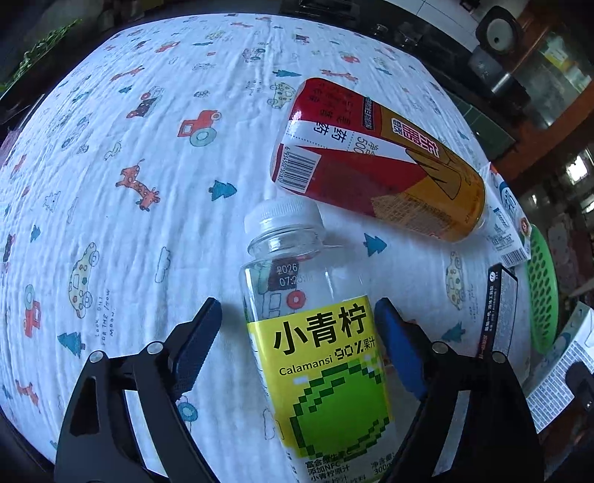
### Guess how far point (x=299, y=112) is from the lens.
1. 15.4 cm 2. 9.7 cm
2. 9.7 cm

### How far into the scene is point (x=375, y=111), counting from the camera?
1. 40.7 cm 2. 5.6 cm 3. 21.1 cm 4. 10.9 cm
4. 10.9 cm

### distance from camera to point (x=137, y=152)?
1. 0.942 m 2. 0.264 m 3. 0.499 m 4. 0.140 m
4. 0.140 m

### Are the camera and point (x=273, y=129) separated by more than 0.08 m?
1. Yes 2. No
1. Yes

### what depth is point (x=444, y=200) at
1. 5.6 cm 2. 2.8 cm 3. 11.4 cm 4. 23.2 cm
3. 11.4 cm

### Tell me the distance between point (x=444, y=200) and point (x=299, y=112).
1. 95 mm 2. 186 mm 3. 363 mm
1. 95 mm

